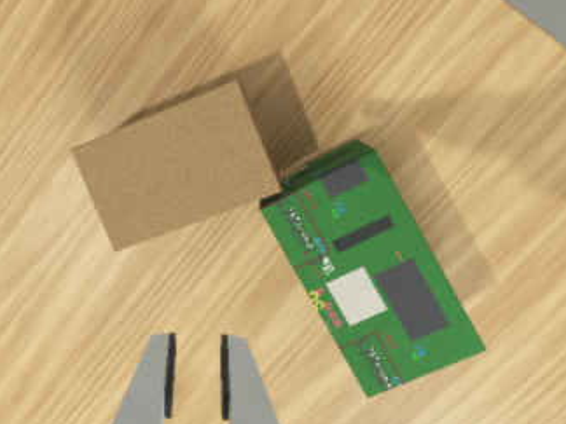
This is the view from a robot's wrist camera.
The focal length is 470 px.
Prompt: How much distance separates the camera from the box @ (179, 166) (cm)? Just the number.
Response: 24.8

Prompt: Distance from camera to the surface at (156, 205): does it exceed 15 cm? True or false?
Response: True

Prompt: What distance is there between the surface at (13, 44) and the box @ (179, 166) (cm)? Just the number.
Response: 15.2

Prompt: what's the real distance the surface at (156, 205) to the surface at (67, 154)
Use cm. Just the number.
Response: 9.4

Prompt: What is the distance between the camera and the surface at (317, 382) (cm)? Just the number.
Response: 34.2

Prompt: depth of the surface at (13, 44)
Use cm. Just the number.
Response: 27.5

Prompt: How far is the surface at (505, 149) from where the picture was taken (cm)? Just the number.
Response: 30.5

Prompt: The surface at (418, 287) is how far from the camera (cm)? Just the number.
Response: 26.8

